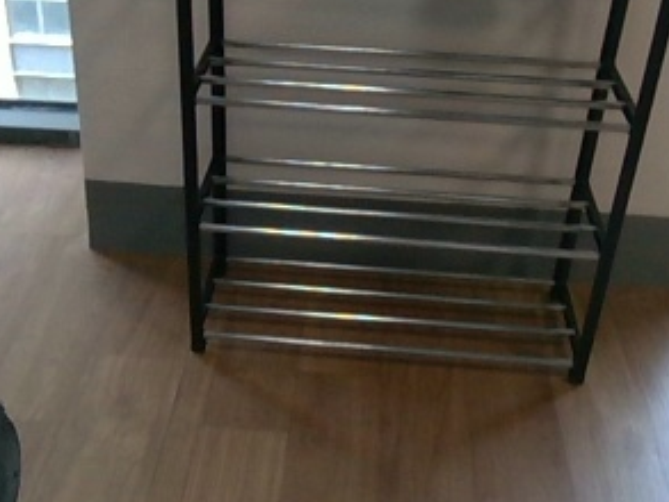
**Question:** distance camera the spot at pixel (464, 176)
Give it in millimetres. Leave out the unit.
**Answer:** 1193

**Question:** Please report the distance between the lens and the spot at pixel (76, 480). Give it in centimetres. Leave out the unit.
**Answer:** 93.6

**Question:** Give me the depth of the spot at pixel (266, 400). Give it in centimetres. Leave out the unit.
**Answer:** 103.7

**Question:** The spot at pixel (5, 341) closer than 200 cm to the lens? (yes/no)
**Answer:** Yes.

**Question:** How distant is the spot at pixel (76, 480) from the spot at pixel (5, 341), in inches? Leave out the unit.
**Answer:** 10.5

